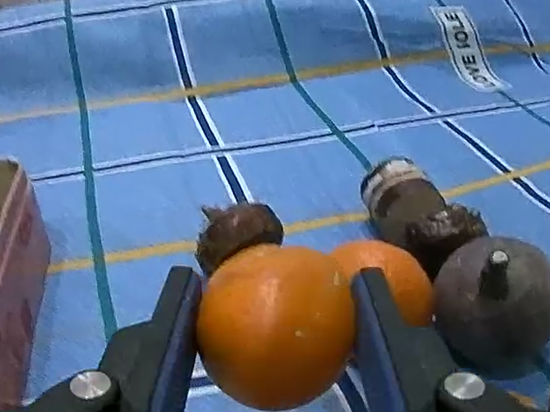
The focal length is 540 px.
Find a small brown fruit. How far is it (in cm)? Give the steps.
Location: (240, 230)
Edge pixels: (197, 246), (272, 211)
Size in pixels = sqrt((272 - 197)^2 + (246 - 211)^2) = 83 px
Real size ≈ 3.5 cm
Distance from the camera = focal length * real size / size in pixels = 540 * 3.5 / 83 = 22.8 cm
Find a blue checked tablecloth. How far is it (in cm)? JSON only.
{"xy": [179, 103], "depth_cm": 37.7}
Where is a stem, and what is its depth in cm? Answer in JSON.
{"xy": [499, 268], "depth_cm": 16.5}
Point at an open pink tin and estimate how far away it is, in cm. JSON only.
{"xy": [4, 287], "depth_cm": 17.8}
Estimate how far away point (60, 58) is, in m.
0.379
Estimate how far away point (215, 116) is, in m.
0.361
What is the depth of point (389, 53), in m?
0.423
